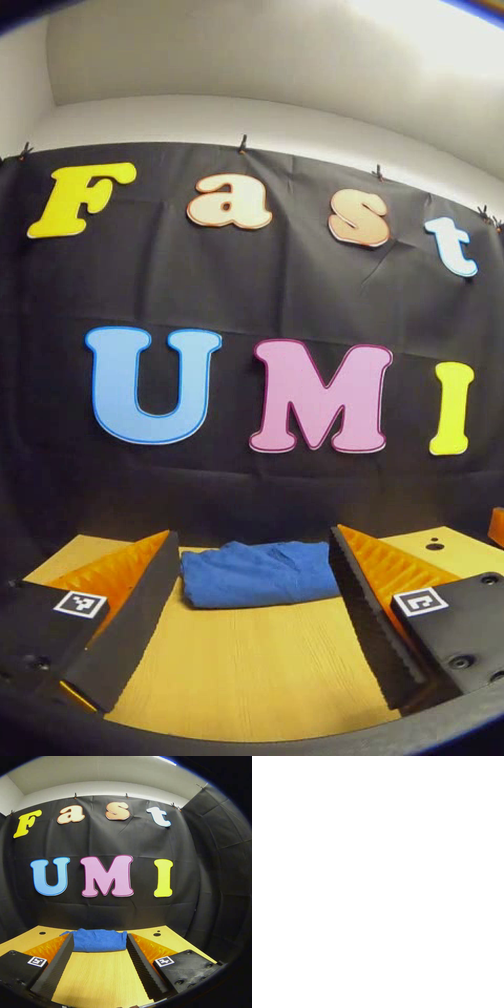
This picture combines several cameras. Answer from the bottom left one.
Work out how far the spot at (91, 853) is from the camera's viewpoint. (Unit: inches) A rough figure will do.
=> Somewhere near 28 inches.
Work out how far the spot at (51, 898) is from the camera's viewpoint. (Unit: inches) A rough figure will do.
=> Somewhere near 26 inches.
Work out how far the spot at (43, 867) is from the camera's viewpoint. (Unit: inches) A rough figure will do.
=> Somewhere near 25 inches.
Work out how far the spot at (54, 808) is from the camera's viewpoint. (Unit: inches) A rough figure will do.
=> Somewhere near 24 inches.
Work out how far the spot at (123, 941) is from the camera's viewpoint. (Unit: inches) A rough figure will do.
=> Somewhere near 23 inches.
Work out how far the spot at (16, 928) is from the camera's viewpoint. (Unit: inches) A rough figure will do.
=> Somewhere near 21 inches.
